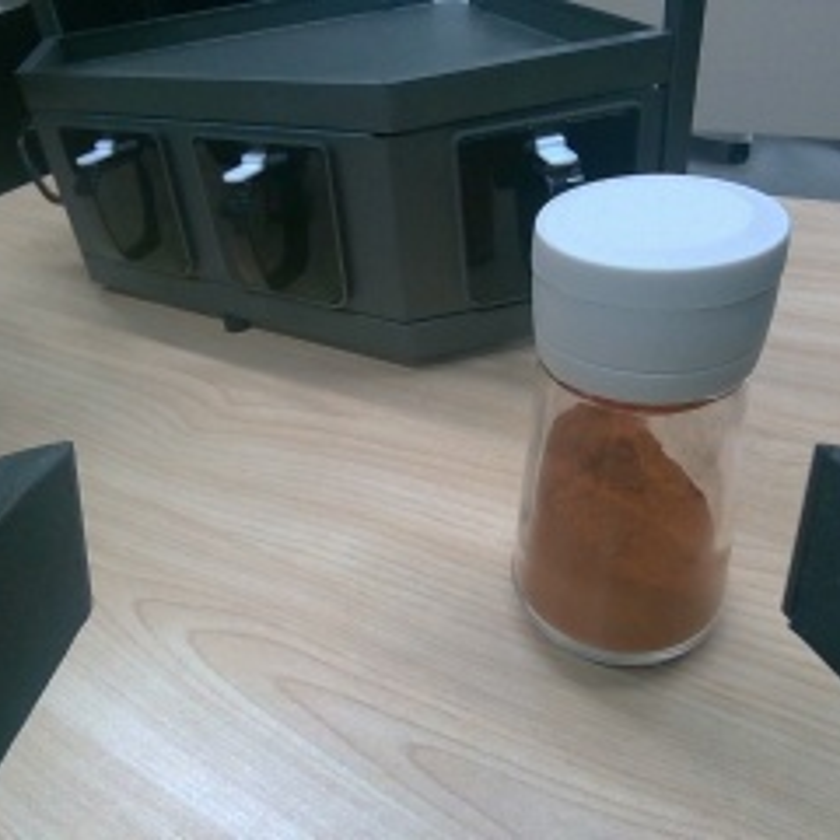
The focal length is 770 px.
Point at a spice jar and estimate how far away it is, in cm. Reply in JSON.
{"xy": [659, 246], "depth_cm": 16.1}
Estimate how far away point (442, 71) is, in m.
0.293
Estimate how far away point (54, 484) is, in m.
0.085
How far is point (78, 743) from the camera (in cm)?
22.9
